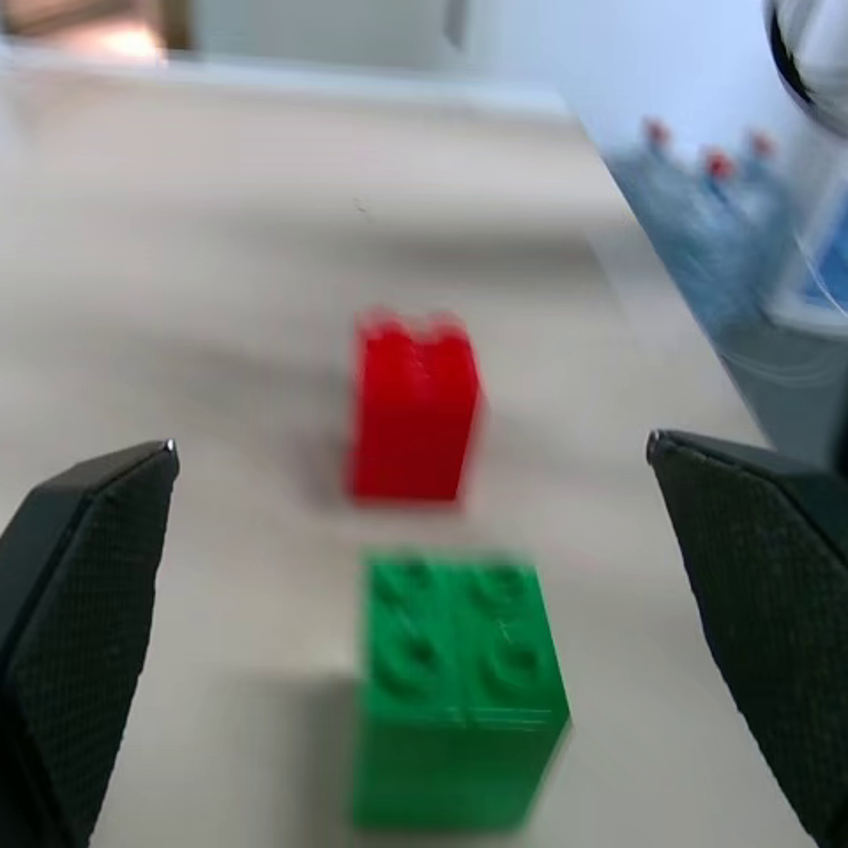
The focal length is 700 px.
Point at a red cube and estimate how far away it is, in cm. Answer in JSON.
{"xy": [417, 375], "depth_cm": 17.4}
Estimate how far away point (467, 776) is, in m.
0.114
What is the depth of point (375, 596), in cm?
12.2
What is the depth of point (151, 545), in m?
0.091
